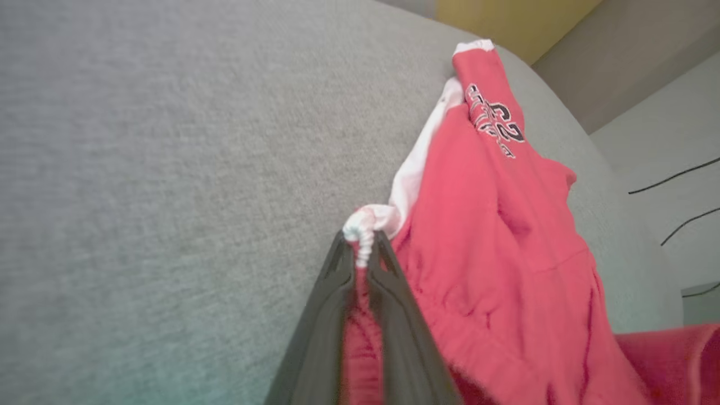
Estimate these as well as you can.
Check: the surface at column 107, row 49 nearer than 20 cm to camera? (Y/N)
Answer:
Y
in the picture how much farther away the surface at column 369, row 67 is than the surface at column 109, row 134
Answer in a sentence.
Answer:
Subtracting the depth of the surface at column 109, row 134 from that of the surface at column 369, row 67 gives 9.3 cm.
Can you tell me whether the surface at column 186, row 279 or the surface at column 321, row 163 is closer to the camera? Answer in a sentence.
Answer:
In the depth comparison of the surface at column 186, row 279 and the surface at column 321, row 163, the closer one is the surface at column 186, row 279.
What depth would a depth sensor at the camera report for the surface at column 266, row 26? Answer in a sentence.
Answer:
The image puts the surface at column 266, row 26 at a depth of 15.2 cm.
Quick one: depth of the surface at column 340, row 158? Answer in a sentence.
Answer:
The image puts the surface at column 340, row 158 at a depth of 13.3 cm.
